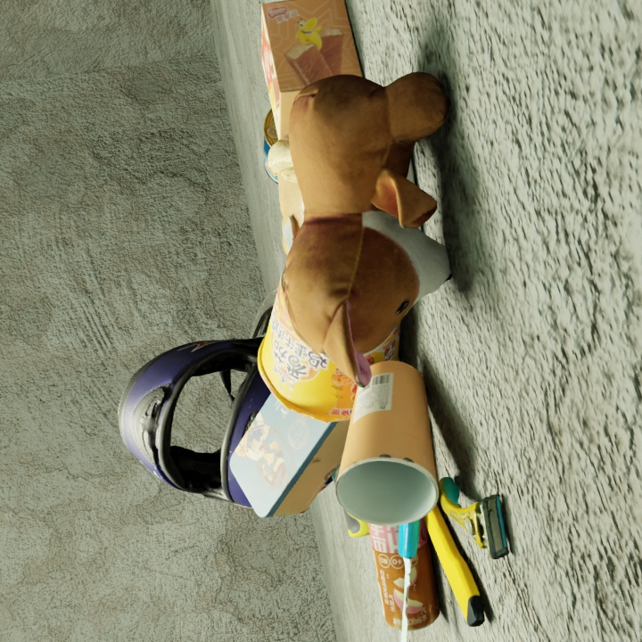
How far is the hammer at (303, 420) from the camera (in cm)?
100.6
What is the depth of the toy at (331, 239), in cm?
55.4
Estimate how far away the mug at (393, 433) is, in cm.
66.4
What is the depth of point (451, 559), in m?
0.690
